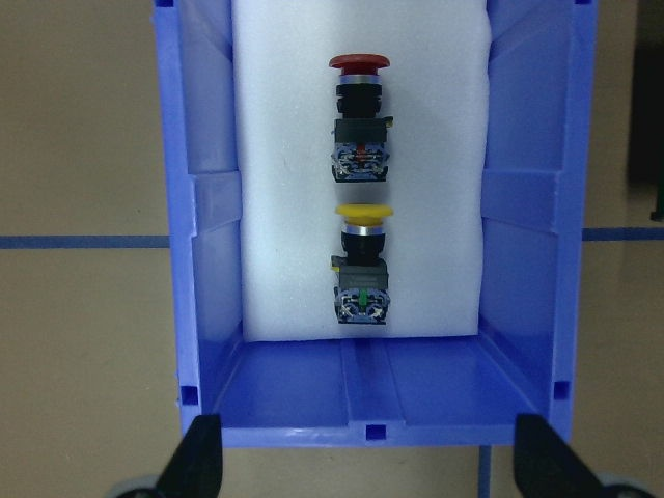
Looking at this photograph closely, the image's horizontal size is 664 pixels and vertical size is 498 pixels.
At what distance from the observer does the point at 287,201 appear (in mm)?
335

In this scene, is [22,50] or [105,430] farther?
[105,430]

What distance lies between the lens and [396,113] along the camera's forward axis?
327 mm

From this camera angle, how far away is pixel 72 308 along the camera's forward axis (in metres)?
0.38

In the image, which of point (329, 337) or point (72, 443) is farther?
point (72, 443)

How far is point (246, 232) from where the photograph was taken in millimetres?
337

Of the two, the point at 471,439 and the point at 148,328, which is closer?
the point at 471,439

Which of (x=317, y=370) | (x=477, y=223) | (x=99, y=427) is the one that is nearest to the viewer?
(x=317, y=370)

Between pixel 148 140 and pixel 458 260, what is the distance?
24.2 cm

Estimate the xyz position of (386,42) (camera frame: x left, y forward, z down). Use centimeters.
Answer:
(-3.4, 31.9, -13.9)

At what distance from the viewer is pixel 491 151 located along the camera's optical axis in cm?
32.1

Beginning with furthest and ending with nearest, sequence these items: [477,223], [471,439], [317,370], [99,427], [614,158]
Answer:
[99,427] → [614,158] → [477,223] → [317,370] → [471,439]

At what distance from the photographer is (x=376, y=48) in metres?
0.32

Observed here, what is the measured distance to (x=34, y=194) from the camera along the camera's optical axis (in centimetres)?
36.0

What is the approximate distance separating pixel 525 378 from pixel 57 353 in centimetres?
34.5

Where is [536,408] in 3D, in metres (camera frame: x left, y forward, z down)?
(-0.108, 0.257, 0.084)

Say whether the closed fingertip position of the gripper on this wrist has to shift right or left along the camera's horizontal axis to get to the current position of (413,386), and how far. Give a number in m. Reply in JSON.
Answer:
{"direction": "right", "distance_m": 0.035}

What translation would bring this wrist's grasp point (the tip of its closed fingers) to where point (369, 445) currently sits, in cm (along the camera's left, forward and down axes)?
(-0.6, 8.8, 4.3)

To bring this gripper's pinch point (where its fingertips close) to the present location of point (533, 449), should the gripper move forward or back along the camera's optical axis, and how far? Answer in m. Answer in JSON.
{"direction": "back", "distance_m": 0.030}

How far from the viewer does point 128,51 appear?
34.4 centimetres

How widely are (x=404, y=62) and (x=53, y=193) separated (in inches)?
10.75

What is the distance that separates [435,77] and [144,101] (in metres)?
0.21

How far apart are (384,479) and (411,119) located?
0.29 metres

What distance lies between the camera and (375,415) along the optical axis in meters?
0.26

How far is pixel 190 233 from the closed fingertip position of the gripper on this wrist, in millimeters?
128

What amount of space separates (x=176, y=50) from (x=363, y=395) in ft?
0.67

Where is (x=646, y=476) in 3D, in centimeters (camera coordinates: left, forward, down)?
(-26.5, 40.7, 19.2)
